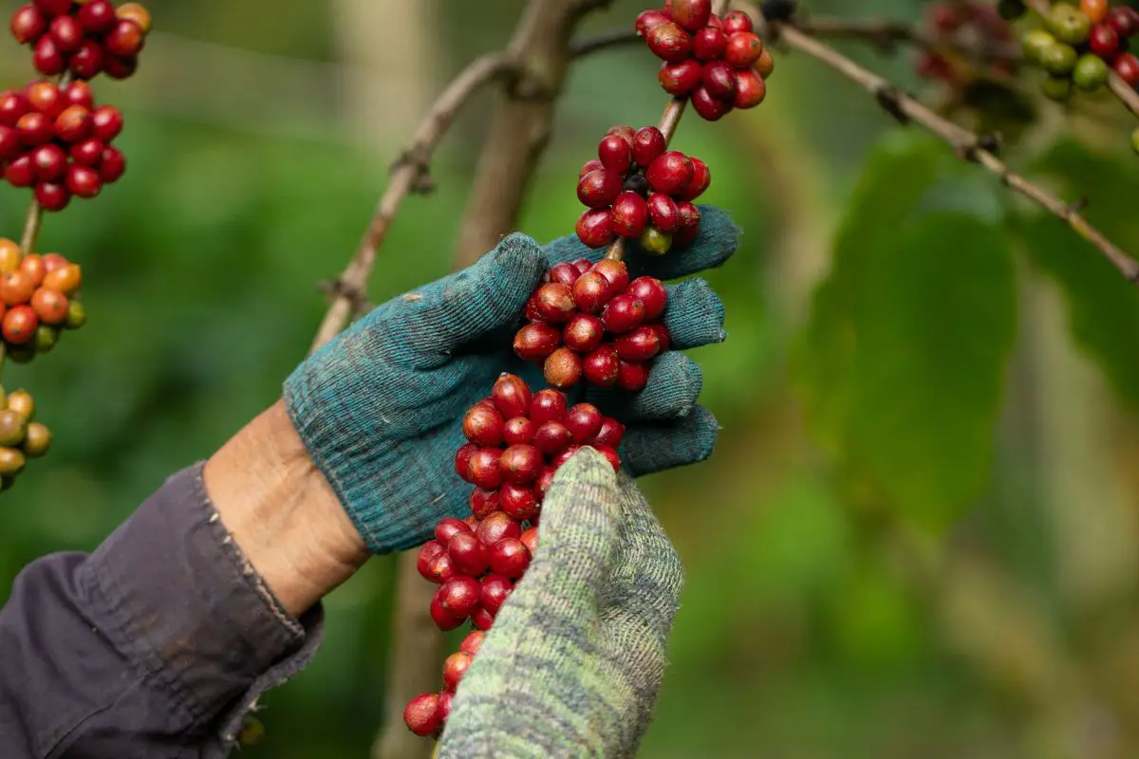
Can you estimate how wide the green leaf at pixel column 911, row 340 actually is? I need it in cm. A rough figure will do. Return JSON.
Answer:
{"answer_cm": 10}
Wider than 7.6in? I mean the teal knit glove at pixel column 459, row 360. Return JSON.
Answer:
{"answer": false}
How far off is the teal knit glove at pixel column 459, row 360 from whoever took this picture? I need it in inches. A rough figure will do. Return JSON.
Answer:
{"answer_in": 27}
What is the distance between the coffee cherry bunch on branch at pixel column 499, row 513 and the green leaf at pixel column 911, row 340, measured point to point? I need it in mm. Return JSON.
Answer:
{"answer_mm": 262}
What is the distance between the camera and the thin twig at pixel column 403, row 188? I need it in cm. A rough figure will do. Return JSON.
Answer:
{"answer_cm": 79}
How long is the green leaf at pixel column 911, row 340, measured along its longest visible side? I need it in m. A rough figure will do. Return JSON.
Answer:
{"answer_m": 0.18}
